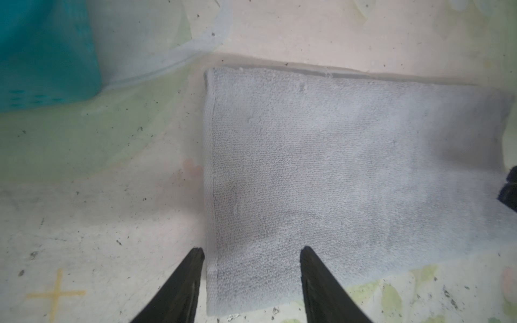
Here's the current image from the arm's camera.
the towel at (335, 167) sideways distance from gripper: 0.073 m to the right
the towel at (335, 167) axial distance ahead of gripper: 0.072 m
